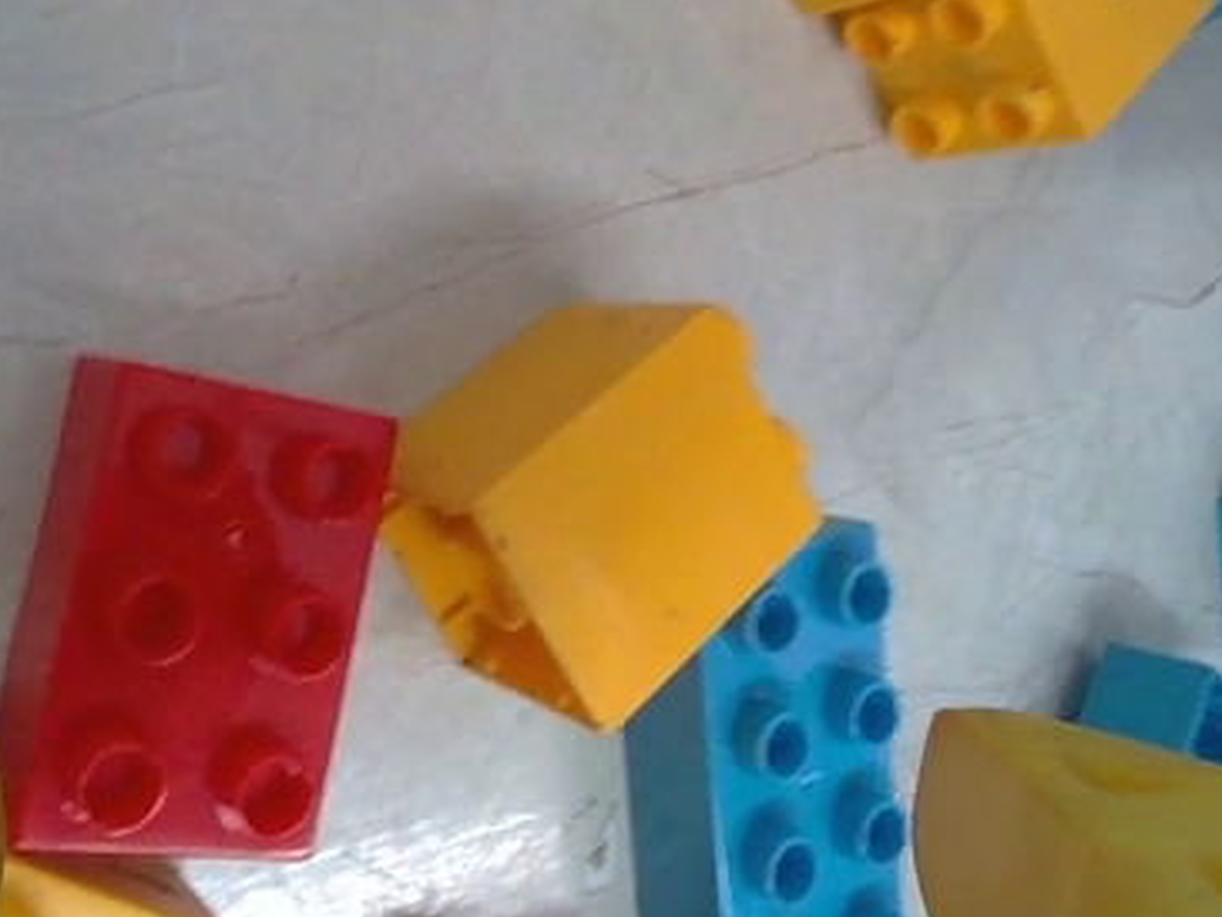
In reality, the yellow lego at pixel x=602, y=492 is 1.9 inches wide.
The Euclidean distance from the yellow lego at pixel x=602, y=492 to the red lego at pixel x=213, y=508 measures 1.6 inches.
